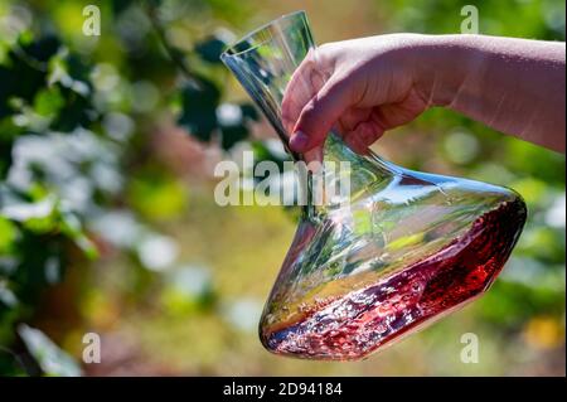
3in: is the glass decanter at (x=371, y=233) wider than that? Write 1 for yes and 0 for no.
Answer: 1
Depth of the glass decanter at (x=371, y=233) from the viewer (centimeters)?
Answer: ~114.2cm
